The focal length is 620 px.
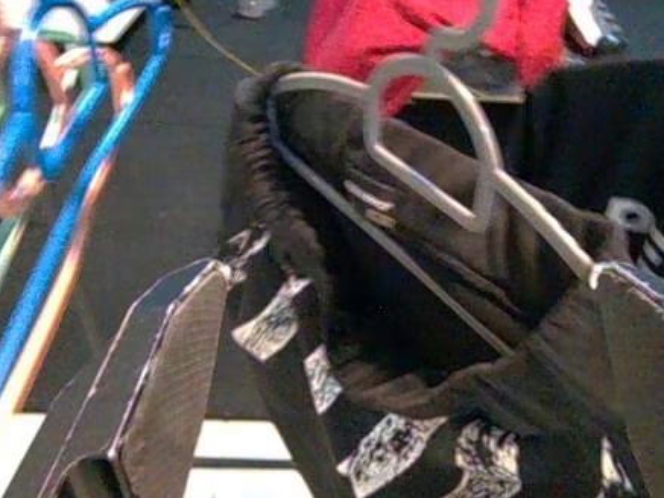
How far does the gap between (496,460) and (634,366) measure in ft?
0.628

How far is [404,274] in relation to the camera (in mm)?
302

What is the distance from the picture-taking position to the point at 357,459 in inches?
13.30

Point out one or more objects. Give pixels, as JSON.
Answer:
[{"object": "grey hanger", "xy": [461, 100]}]

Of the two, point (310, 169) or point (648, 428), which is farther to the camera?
point (310, 169)

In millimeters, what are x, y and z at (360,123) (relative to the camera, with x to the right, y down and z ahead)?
(14, -61, 292)

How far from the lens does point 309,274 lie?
0.335 m

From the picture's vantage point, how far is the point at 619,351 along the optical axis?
4.02 inches

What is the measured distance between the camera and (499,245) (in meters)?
0.251

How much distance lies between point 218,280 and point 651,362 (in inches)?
2.70

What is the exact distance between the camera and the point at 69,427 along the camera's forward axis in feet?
0.243

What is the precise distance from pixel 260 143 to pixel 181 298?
0.254 m

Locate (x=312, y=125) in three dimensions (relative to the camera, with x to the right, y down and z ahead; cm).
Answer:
(-1.0, -6.5, 31.8)

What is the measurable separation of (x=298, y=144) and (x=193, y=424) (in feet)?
0.822

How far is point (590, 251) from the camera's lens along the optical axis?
0.221m

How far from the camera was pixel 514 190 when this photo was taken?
228 millimetres

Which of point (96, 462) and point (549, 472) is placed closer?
point (96, 462)
